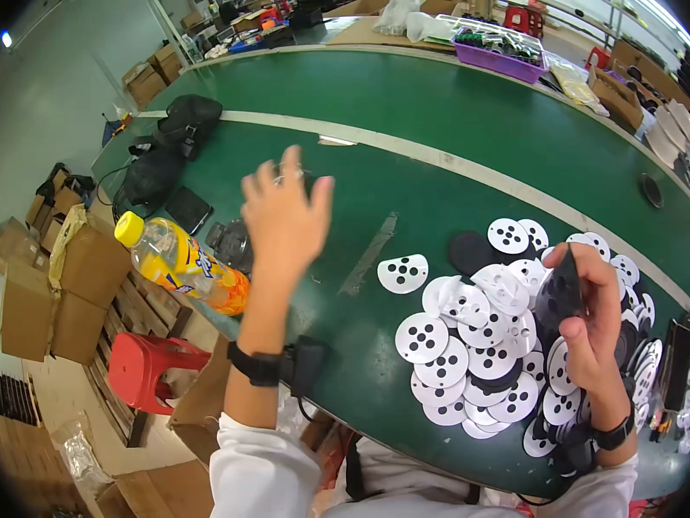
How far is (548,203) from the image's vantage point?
33.0cm

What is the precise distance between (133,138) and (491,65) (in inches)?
39.55

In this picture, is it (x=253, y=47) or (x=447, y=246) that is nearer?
(x=447, y=246)

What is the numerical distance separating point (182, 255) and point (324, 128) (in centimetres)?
38.4

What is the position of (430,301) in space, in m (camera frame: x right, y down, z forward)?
(0.103, 0.052, 0.310)

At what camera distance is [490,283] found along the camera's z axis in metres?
0.291

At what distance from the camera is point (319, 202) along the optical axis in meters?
0.272

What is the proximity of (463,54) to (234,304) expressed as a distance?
30.47 inches

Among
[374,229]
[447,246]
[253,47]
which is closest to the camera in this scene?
[447,246]

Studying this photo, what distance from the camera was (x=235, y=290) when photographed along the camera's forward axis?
326 mm

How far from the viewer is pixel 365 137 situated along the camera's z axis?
17.86 inches

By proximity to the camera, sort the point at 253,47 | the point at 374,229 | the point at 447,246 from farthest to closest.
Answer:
the point at 253,47
the point at 374,229
the point at 447,246

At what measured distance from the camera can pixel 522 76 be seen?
448 mm

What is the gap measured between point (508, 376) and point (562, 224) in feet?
0.855

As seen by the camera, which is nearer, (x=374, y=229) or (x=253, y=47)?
(x=374, y=229)

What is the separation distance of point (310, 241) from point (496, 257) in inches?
9.43

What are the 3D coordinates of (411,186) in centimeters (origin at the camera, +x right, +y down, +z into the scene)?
(10.3, -11.3, 39.3)

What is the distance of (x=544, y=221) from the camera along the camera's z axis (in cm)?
32.1

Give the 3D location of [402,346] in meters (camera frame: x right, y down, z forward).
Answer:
(0.067, 0.102, 0.294)

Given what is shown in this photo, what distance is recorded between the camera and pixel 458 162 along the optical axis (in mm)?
395

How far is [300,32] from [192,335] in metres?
1.588

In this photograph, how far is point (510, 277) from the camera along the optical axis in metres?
0.277

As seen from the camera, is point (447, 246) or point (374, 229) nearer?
point (447, 246)
